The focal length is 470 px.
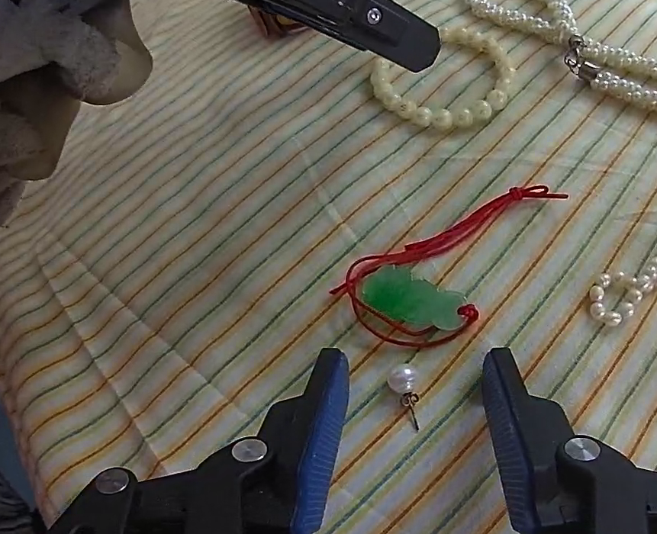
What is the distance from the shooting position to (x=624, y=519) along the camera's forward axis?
0.052 meters

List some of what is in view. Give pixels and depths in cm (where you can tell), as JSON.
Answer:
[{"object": "pearl stud earring", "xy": [404, 387], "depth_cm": 12.1}, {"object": "bracelet", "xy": [447, 91]}]

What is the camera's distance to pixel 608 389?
10.7cm

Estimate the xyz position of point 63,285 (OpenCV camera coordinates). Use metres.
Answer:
(-0.110, 0.009, 0.172)

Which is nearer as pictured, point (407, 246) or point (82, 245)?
point (407, 246)

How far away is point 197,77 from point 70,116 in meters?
0.105

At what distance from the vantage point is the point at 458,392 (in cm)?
11.9

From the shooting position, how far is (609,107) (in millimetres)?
148

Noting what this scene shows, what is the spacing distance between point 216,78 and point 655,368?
215mm

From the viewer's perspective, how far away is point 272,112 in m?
0.188

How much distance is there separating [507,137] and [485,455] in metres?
0.107

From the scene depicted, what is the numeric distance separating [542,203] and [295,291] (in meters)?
0.083

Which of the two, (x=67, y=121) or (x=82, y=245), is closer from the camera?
(x=67, y=121)

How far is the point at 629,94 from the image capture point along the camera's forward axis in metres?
0.143

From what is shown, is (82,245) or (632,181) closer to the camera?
(632,181)

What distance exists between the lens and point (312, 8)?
90mm

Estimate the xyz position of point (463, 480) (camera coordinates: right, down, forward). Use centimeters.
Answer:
(3.2, 5.5, 10.7)

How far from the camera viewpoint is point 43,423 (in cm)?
14.2
